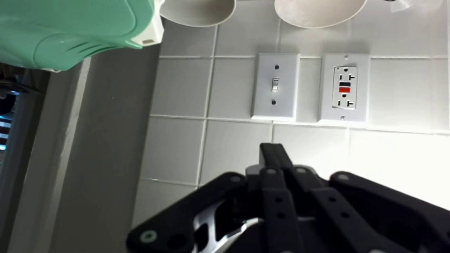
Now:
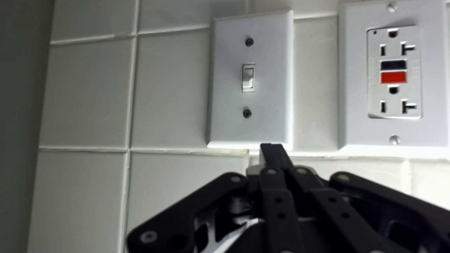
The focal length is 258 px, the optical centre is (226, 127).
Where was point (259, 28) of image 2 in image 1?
[282, 60]
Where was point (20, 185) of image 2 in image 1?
[135, 136]
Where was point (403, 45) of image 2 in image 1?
[350, 75]
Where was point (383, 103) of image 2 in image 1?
[339, 101]
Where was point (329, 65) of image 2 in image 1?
[315, 82]
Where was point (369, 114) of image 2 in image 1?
[332, 106]
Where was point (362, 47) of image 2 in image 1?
[331, 74]
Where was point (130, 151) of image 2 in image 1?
[207, 119]
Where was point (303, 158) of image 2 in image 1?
[300, 125]
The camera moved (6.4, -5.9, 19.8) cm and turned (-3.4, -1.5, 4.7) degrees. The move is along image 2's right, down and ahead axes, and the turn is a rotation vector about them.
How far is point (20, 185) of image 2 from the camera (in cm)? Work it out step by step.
Match in image 1: (135, 136)
Lens distortion: small
Without the rotation = (135, 136) rotated by (3.4, 1.5, -4.7) degrees = (143, 128)
Parallax in x = 143 − 20 = 123 px
Pixels from centre = 143 − 226 = -83 px
Depth = (focal length × move right − pixels from centre × move ahead) / parallax = (258 × 6.4 − (-83) × 19.8) / 123 = (1651.2 − (-1643.4)) / 123 = 3294.6 / 123 = 26.8 cm
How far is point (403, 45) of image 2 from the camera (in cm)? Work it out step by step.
Match in image 1: (350, 75)
Lens distortion: small
Without the rotation = (350, 75) rotated by (3.4, 1.5, -4.7) degrees = (355, 47)
Parallax in x = 355 − 403 = -48 px
Pixels from centre = 355 − 226 = 129 px
Depth = (focal length × move right − pixels from centre × move ahead) / parallax = (258 × 6.4 − 129 × 19.8) / (-48) = (1651.2 − 2554.2) / (-48) = -903 / (-48) = 18.8 cm
